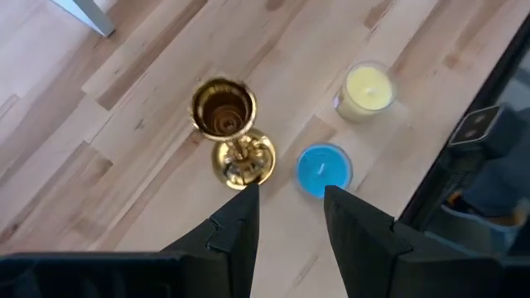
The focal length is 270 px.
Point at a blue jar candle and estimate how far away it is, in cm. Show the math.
Pixel: (322, 169)
Endpoints: (296, 171), (351, 171)
Size in the image = 351 - 296 = 55 px
Real size: about 5.1 cm
Depth = focal length * real size / size in the image = 270 * 5.1 / 55 = 25.0 cm
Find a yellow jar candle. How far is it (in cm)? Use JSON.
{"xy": [364, 89], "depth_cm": 26.1}
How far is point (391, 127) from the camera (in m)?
0.293
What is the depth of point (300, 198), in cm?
27.9
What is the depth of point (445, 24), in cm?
31.7
